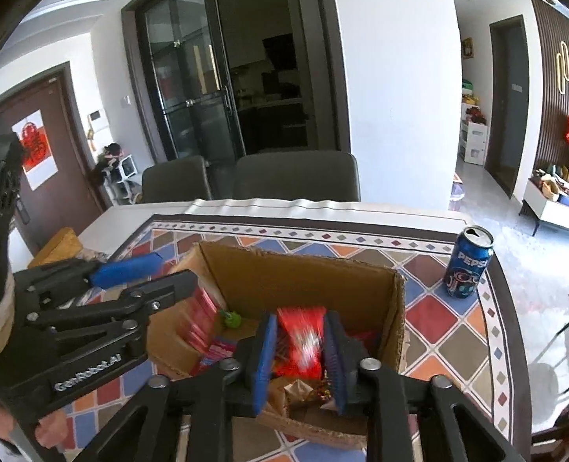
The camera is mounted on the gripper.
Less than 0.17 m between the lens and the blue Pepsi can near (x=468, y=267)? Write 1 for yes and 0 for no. 0
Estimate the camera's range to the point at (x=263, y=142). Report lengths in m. 3.388
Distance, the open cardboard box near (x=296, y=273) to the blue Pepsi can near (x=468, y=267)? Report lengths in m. 0.248
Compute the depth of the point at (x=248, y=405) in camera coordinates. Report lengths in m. 0.058
